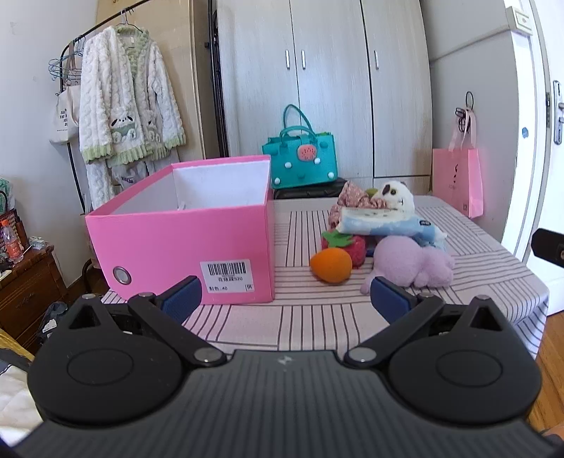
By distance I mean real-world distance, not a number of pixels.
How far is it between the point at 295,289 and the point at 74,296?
1583 millimetres

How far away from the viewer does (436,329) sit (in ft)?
0.26

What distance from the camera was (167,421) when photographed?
0.114 ft

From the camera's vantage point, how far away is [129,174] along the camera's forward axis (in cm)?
131.2

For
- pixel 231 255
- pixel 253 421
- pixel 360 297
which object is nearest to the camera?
pixel 253 421

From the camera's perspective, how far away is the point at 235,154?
123.2 cm

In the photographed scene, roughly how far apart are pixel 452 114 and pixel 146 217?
1.28 meters

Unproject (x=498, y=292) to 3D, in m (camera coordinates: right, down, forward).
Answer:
(0.257, 0.091, 0.227)

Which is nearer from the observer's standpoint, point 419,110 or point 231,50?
point 231,50

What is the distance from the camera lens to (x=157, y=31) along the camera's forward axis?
1.06 m

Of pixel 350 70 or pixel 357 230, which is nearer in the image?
pixel 357 230

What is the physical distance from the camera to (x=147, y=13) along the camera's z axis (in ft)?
3.32

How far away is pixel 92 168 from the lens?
0.82 metres

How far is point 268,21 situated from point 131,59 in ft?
2.15

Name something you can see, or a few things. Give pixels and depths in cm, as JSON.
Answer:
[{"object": "white plush animal", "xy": [395, 195], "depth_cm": 38.8}, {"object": "purple plush", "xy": [412, 262], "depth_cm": 26.5}, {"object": "pink paper bag", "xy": [458, 179], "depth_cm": 87.8}, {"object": "striped table", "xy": [318, 316], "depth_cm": 24.5}, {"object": "grey wardrobe", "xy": [318, 81], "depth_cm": 110.5}, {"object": "fluffy robe", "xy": [123, 106], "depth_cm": 85.9}]

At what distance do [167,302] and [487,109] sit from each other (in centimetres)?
109.7

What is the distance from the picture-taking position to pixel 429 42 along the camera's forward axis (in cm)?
102.0

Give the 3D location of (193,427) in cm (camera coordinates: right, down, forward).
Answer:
(-1.6, 3.8, 3.4)
